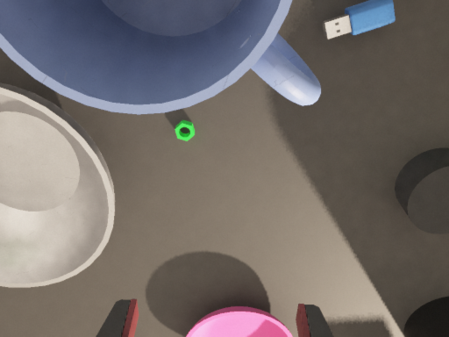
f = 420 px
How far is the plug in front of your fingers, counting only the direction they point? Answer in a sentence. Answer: The plug is 0.120 m ahead.
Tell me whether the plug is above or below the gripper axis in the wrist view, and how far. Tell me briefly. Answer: Estimate: 0.060 m up.
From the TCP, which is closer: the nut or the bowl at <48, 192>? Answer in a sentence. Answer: Closer one's the nut.
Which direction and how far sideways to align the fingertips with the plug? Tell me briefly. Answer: Around 0.066 m to the right.
